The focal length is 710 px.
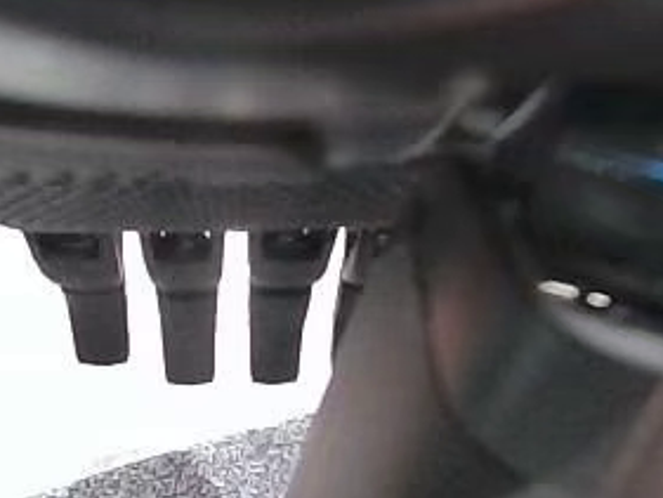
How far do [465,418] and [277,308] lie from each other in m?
0.122

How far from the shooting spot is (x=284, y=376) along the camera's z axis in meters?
0.188

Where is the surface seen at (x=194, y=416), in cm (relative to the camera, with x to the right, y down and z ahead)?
(-10.0, 12.2, 50.6)

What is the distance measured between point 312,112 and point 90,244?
81 mm

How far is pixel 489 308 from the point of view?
5.1 centimetres

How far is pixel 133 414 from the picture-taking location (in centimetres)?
49.3

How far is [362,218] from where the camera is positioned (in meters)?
0.078

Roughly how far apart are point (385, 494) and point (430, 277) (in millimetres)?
16

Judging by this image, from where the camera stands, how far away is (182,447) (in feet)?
1.610

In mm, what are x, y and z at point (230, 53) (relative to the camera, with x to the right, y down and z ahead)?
(-8, -14, 56)

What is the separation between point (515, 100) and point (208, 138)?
0.079ft

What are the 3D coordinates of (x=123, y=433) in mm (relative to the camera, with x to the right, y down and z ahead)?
(-148, 130, 484)

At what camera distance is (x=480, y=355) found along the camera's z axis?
1.93 inches

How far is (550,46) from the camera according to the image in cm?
5.8

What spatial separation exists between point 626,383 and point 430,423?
0.043ft

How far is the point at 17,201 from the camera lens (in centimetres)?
7.4

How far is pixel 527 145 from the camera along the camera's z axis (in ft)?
0.204
